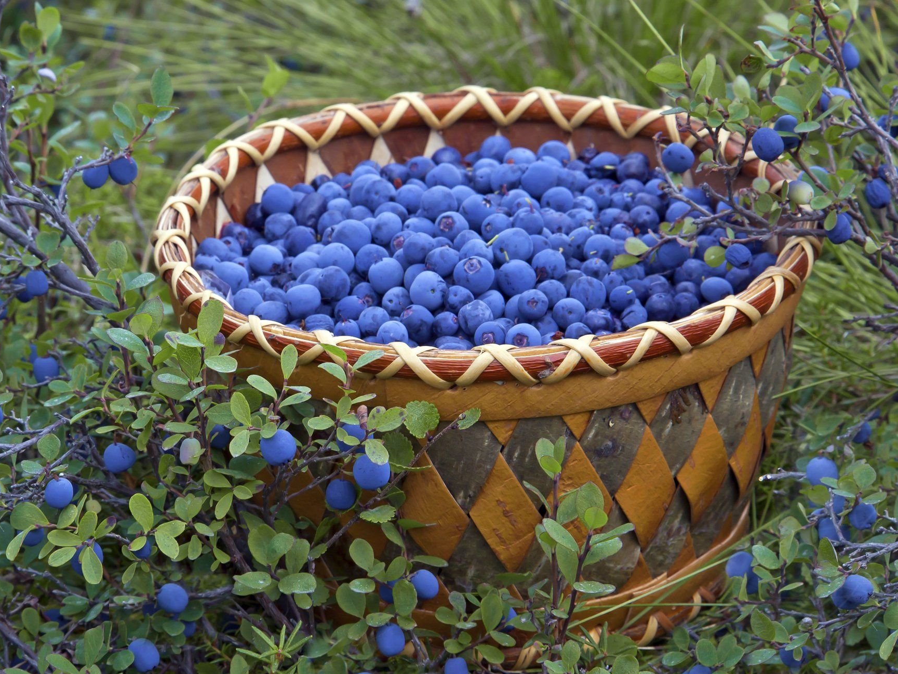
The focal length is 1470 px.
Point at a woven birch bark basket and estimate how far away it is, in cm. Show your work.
Location: (573, 390)
Endpoints: (222, 145), (743, 528)
Size in pixels = √((743 − 222)² + (528 − 145)²) = 647 px
Actual size ≈ 17.2 cm
Distance = focal length × actual size / size in pixels = 1470 × 17.2 / 647 = 39.1 cm
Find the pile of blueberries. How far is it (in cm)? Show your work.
Location: (479, 250)
Endpoints: (194, 259), (773, 254)
Size in pixels = √((773 − 194)² + (259 − 254)²) = 579 px
Actual size ≈ 16.8 cm
Distance = focal length × actual size / size in pixels = 1470 × 16.8 / 579 = 42.7 cm
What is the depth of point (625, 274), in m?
0.426
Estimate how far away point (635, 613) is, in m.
0.412
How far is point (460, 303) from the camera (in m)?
0.407
